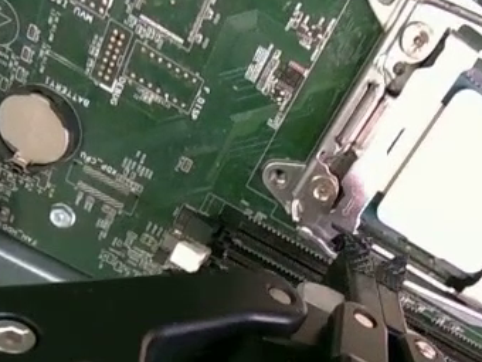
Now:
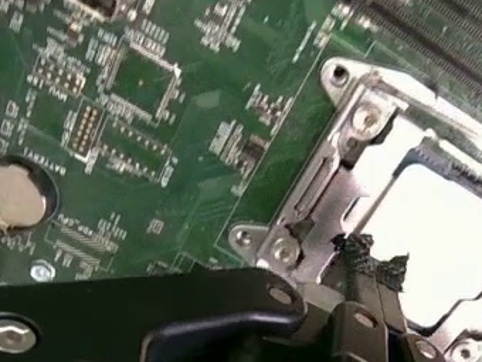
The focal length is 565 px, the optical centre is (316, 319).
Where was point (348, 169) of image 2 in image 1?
[393, 97]
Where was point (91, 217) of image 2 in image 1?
[115, 156]
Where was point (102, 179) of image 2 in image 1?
[129, 111]
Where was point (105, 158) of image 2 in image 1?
[132, 87]
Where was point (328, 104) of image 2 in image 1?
[374, 25]
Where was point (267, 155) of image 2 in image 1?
[306, 83]
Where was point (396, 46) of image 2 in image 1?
out of view
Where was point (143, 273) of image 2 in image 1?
[170, 217]
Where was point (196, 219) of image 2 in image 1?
[227, 156]
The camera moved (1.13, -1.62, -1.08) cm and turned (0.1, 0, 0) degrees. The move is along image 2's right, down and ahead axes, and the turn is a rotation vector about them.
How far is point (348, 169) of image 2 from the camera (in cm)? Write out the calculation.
In image 1: (393, 97)
Lens distortion: small
Without the rotation = (393, 97) rotated by (-0.1, 0, 0) degrees = (393, 98)
Shift in y = 98 − 169 = -71 px
Pixels from centre = 98 − 319 = -221 px
Depth = (focal length × move down − pixels from centre × move ahead) / shift = (565 × (-1.62) − (-221) × (-1.08)) / (-71) = (-915.3 − 238.68) / (-71) = -1153.98 / (-71) = 16.3 cm
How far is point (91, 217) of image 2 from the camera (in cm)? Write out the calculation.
In image 1: (115, 156)
Lens distortion: small
Without the rotation = (115, 156) rotated by (-0.1, 0, 0) degrees = (115, 157)
Shift in y = 157 − 217 = -60 px
Pixels from centre = 157 − 319 = -162 px
Depth = (focal length × move down − pixels from centre × move ahead) / shift = (565 × (-1.62) − (-162) × (-1.08)) / (-60) = (-915.3 − 174.96) / (-60) = -1090.26 / (-60) = 18.2 cm
